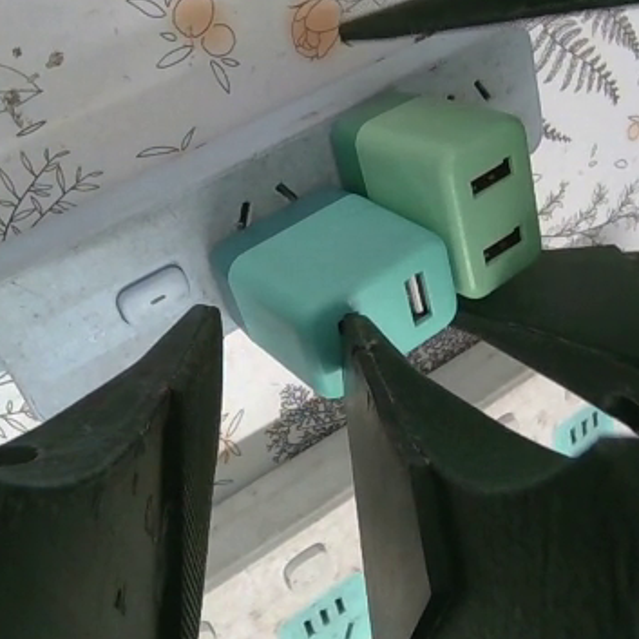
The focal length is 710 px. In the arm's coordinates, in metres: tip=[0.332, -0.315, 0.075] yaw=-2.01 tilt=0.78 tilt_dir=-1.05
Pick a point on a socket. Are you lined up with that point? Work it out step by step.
Socket: at (49, 288)
Spot straight below the gripper: (278, 323)
Offset right in the picture ≈ -0.039 m
Offset up in the picture ≈ 0.004 m
Picture right, in the arm's axes = (cos(yaw), sin(yaw)) = (cos(-2.01), sin(-2.01)) = (-0.425, -0.905)
Picture up, in the arm's axes = (-sin(yaw), cos(yaw)) = (0.905, -0.425)
Move = offset right × picture right + offset up × picture up = -0.039 × (-0.425, -0.905) + 0.004 × (0.905, -0.425) = (0.020, 0.034) m
Target = tip + move = (0.332, -0.315) + (0.020, 0.034) = (0.352, -0.281) m
Length of the move = √(0.020² + 0.034²) = 0.039 m
Lined up (within 0.02 m)? 0.039 ≥ 0.02, so no
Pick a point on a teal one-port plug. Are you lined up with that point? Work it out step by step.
Teal one-port plug: at (335, 256)
Spot straight below the gripper: (278, 323)
Offset right in the picture ≈ 0.015 m
Offset up in the picture ≈ 0.012 m
Picture right, in the arm's axes = (cos(yaw), sin(yaw)) = (cos(-2.01), sin(-2.01)) = (-0.425, -0.905)
Picture up, in the arm's axes = (-sin(yaw), cos(yaw)) = (0.905, -0.425)
Move = offset right × picture right + offset up × picture up = 0.015 × (-0.425, -0.905) + 0.012 × (0.905, -0.425) = (0.004, -0.019) m
Target = tip + move = (0.332, -0.315) + (0.004, -0.019) = (0.336, -0.334) m
Length of the move = √(0.004² + (-0.019)²) = 0.019 m
Lined up (within 0.02 m)? 0.019 < 0.02, so yes
